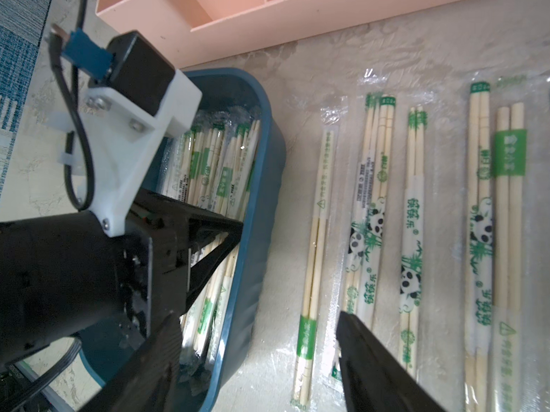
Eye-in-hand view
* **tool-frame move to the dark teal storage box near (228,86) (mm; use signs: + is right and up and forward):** -28, 76, 150
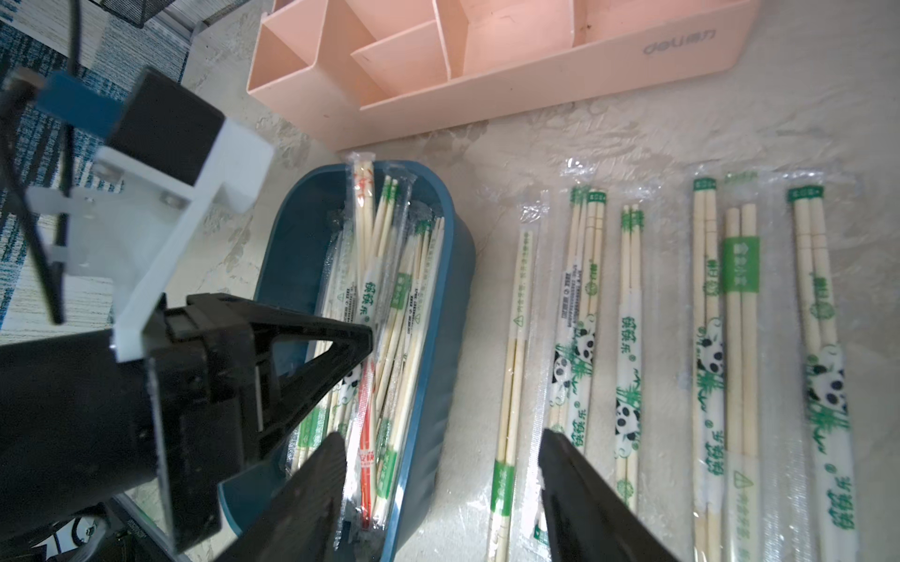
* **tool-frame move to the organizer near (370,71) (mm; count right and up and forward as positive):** -62, 114, 238
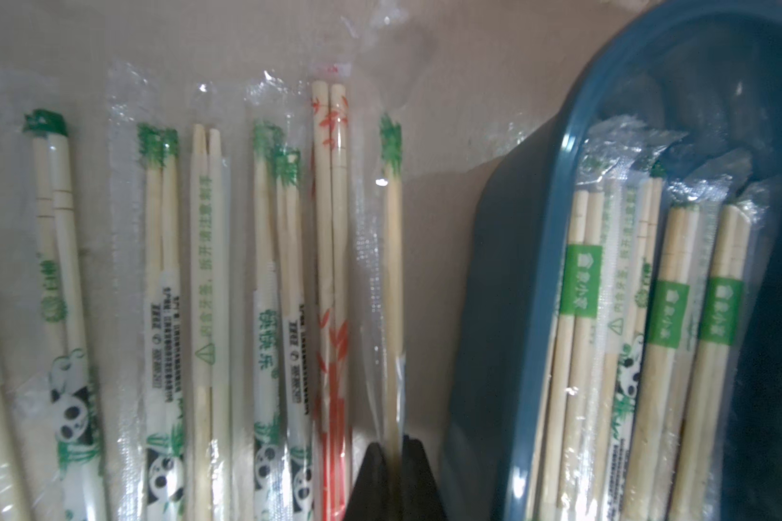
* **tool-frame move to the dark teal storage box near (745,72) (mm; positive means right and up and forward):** 97, 96, 41
